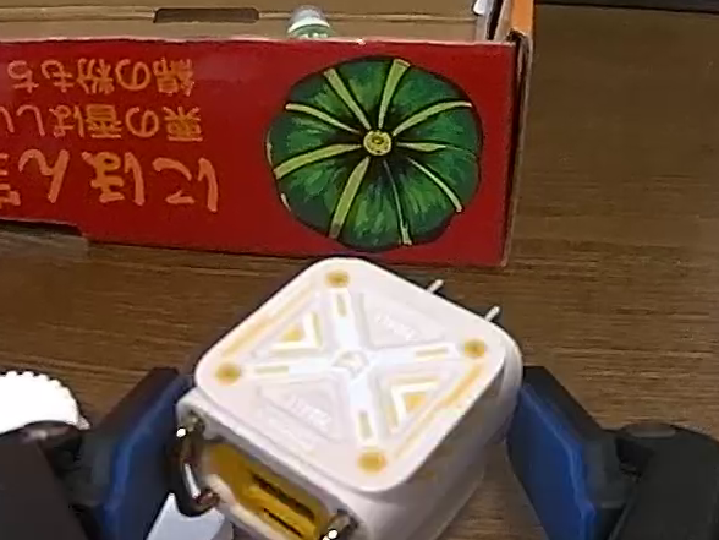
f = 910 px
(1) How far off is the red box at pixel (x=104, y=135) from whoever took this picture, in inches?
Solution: Approximately 10.3 in.
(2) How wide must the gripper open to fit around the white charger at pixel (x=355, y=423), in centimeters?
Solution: It measures about 4.3 cm.
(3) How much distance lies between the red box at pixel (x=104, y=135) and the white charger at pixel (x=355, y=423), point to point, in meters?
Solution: I'd say 0.167 m.
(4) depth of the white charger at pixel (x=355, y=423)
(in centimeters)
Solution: It's 11.8 cm away.
